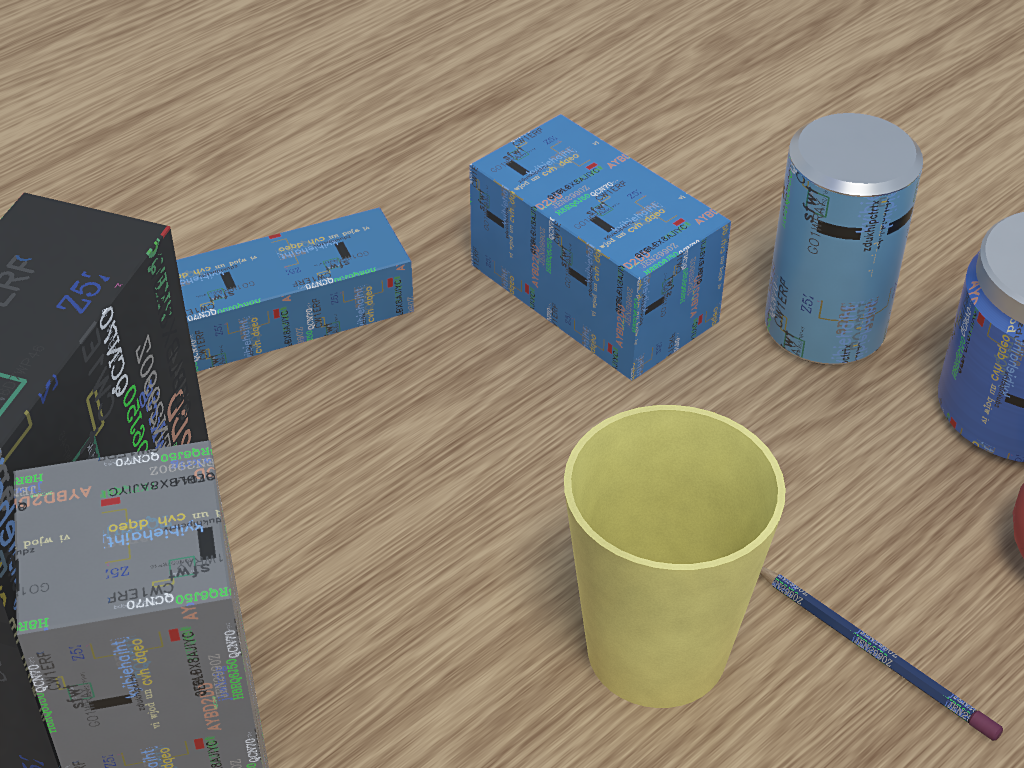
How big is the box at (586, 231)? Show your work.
Physical span: about 15.3 cm
Edges: (483, 157), (713, 324)
Apparent span = sqrt((713 - 483)^2 + (324 - 157)^2) = 284 px
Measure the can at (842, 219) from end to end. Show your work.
Physical span: about 13.3 cm
Edges: (814, 362), (864, 114)
Apparent span = sqrt((864 - 814)^2 + (362 - 114)^2) = 253 px
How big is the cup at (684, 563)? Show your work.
Physical span: about 13.2 cm
Edges: (662, 405), (704, 694)
Apparent span = sqrt((704 - 662)^2 + (694 - 405)^2) = 292 px
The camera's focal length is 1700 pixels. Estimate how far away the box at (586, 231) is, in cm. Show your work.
Depth = focal length * physical span / apparent span = 1700 * 15.3 / 284 = 91.6 cm
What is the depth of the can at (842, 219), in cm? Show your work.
Depth = focal length * physical span / apparent span = 1700 * 13.3 / 253 = 89.4 cm
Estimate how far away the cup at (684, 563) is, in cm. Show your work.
Depth = focal length * physical span / apparent span = 1700 * 13.2 / 292 = 76.8 cm
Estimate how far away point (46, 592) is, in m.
0.539
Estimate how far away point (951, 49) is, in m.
1.118
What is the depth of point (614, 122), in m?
1.060
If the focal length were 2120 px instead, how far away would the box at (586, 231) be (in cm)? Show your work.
Depth = focal length * physical span / apparent span = 2120 * 15.3 / 284 = 114.2 cm
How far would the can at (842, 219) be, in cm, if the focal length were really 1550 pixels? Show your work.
Depth = focal length * physical span / apparent span = 1550 * 13.3 / 253 = 81.5 cm
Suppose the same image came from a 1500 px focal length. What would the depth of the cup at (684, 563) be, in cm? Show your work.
Depth = focal length * physical span / apparent span = 1500 * 13.2 / 292 = 67.8 cm
